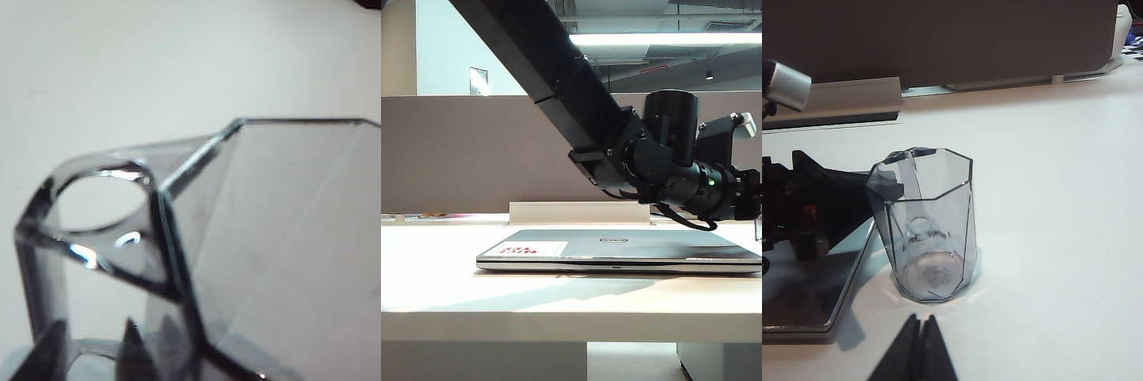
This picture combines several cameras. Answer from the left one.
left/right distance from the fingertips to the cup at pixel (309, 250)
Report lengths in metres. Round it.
Right by 0.08 metres
